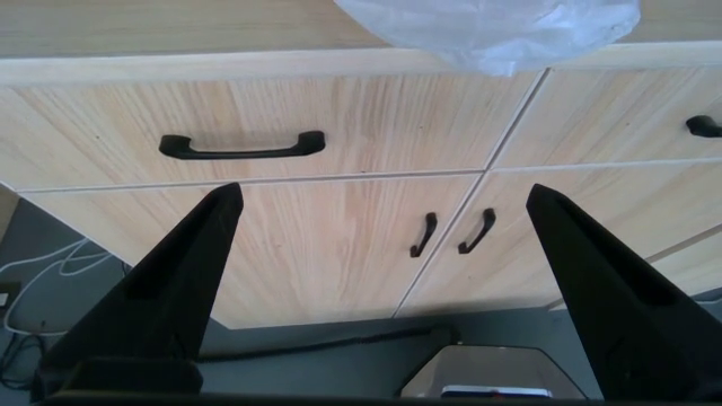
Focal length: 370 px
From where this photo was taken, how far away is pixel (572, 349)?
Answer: Approximately 990 millimeters.
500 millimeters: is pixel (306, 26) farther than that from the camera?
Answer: No.
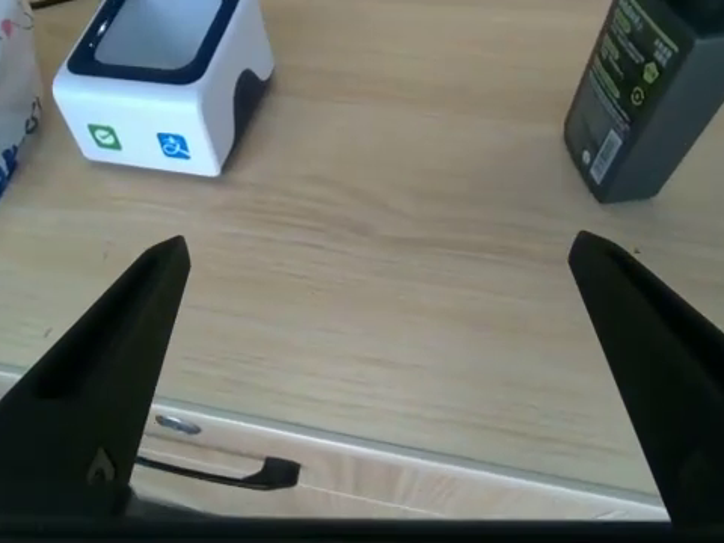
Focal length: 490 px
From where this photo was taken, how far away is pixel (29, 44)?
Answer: Approximately 314 millimeters.
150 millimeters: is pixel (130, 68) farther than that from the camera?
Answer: Yes.
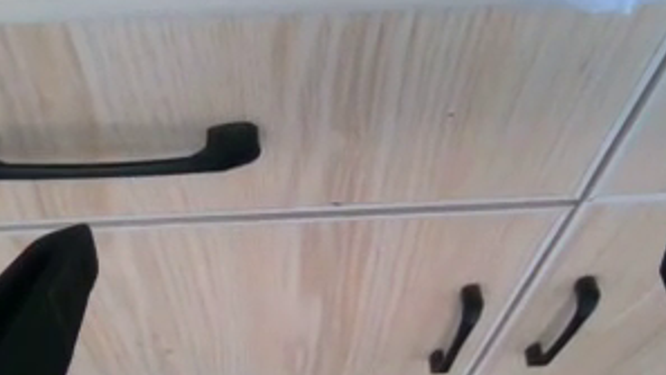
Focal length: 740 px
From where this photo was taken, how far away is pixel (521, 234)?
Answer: Approximately 396 millimeters.
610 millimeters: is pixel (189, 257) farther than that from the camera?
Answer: No.
